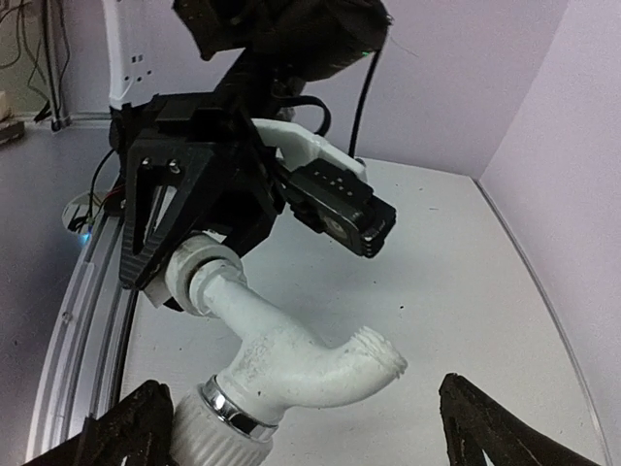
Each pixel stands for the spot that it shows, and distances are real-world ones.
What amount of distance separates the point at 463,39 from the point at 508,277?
0.487 metres

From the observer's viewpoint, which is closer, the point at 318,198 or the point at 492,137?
the point at 318,198

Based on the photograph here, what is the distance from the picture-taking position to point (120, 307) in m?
0.362

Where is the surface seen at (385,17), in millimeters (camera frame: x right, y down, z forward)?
(54, -143, 185)

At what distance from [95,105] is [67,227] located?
1.085ft

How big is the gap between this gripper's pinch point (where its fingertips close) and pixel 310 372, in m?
0.009

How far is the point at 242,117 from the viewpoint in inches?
6.45

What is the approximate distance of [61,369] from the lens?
28.7 centimetres

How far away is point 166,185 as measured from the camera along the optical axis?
0.165 metres

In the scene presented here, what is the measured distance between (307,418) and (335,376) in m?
0.288

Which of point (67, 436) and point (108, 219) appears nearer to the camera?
point (67, 436)

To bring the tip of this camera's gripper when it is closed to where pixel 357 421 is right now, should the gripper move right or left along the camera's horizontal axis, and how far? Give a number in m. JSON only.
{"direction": "right", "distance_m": 0.059}

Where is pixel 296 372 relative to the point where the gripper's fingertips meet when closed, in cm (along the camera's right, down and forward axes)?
(-0.4, -0.8, 0.4)

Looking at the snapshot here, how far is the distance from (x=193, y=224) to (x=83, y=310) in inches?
11.98

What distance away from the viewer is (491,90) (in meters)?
0.640

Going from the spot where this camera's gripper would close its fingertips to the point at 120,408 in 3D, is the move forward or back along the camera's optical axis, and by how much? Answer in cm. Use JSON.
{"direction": "back", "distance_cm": 2.2}

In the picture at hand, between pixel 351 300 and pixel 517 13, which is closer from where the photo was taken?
pixel 351 300

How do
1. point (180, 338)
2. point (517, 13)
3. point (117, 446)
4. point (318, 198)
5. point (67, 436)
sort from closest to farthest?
1. point (117, 446)
2. point (318, 198)
3. point (67, 436)
4. point (180, 338)
5. point (517, 13)

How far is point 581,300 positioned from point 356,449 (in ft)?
1.695

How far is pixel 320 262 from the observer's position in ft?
1.617

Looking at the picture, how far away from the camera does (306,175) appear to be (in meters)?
0.159

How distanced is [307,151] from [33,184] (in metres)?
0.568

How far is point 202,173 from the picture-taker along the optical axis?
14.9 centimetres

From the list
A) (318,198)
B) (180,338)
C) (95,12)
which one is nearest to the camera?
(318,198)

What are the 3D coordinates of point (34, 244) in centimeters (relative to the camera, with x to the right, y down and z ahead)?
(-39.8, 1.5, 38.4)

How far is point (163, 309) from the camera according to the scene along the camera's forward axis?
38.6cm

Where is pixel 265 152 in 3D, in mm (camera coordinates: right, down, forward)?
(-21, -45, 181)
